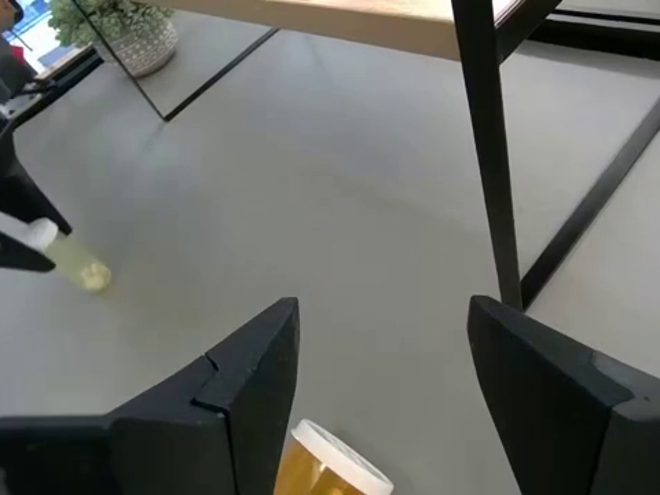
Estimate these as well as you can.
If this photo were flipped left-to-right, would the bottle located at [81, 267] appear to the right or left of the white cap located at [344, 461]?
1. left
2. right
2
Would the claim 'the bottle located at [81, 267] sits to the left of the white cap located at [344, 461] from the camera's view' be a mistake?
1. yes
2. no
2
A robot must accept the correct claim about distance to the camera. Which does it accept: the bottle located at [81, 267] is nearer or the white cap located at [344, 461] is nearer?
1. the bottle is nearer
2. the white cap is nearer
2
